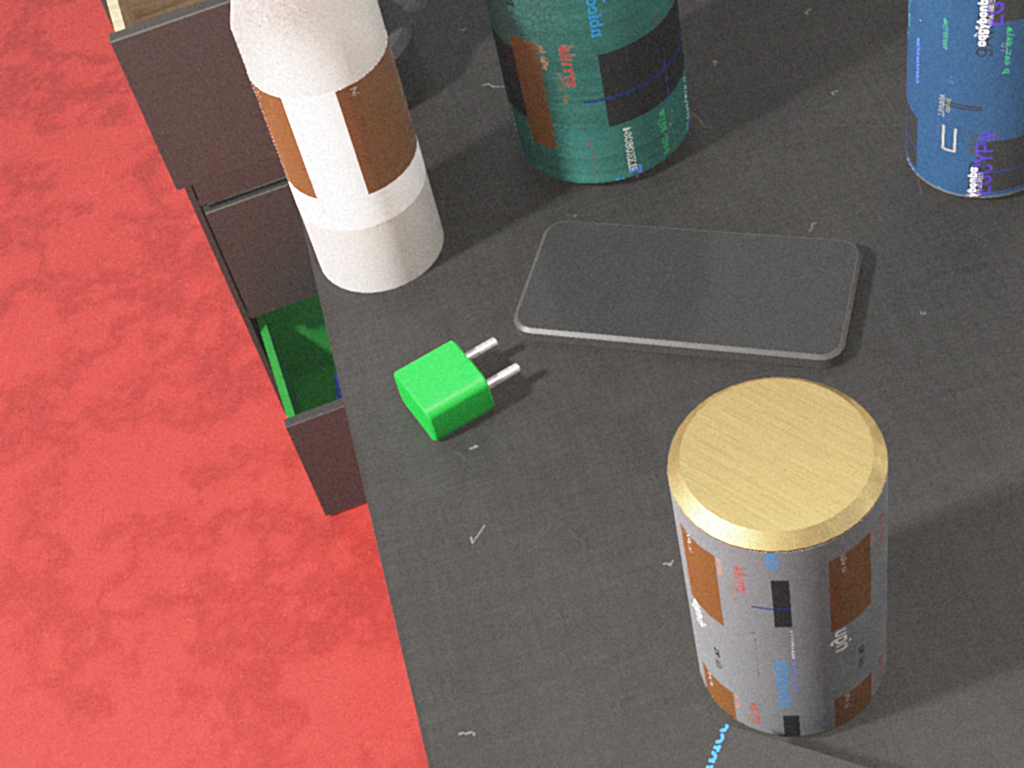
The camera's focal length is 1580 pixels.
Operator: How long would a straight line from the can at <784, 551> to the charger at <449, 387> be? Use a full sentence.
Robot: distance from the can at <784, 551> to the charger at <449, 387> is roughly 22.5 centimeters
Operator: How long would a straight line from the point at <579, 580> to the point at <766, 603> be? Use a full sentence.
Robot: distance from the point at <579, 580> to the point at <766, 603> is roughly 13.5 centimeters
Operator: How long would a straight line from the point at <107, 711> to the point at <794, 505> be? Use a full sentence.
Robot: distance from the point at <107, 711> to the point at <794, 505> is roughly 123.4 centimeters
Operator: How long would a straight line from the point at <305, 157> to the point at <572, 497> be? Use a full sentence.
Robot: distance from the point at <305, 157> to the point at <572, 497> is roughly 18.3 centimeters
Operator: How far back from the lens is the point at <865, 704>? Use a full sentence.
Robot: The point at <865, 704> appears at a camera distance of 54.6 centimeters.
